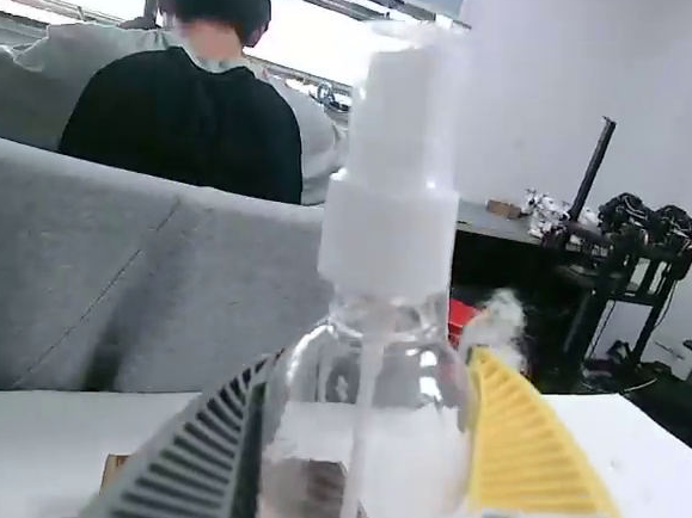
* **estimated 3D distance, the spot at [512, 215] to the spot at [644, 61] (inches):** 39.2
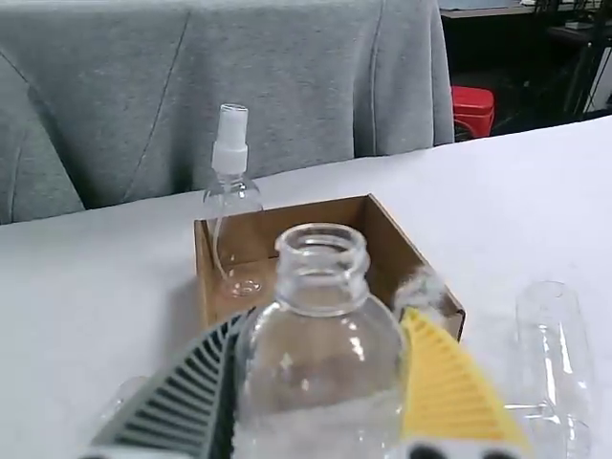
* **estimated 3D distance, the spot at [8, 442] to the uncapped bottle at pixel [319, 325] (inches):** 10.7
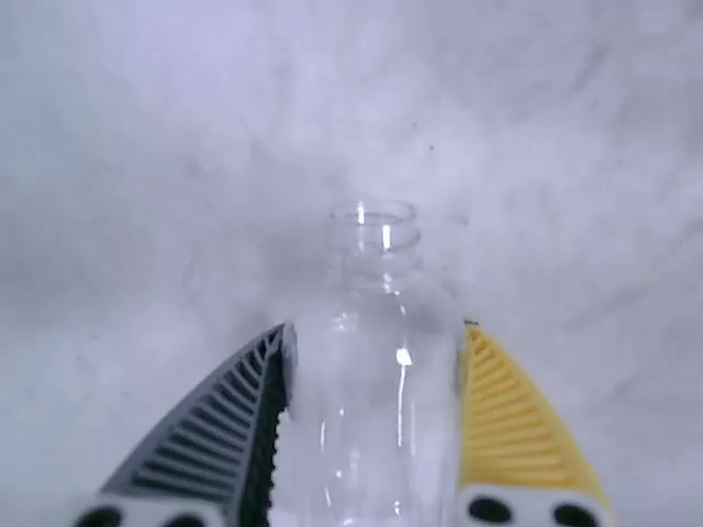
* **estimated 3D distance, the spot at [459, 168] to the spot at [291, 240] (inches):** 1.8
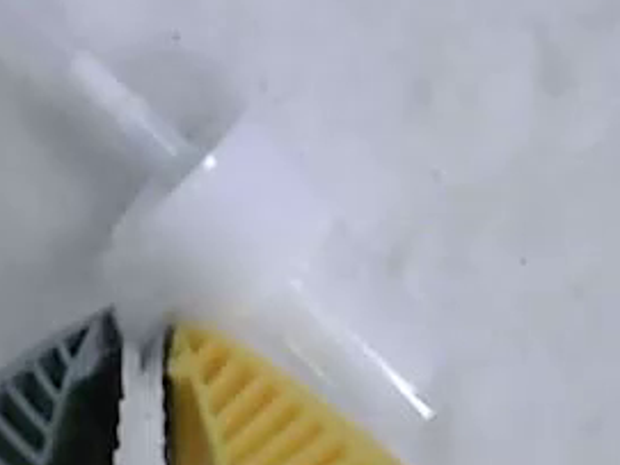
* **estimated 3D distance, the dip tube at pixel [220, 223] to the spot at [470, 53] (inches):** 1.5
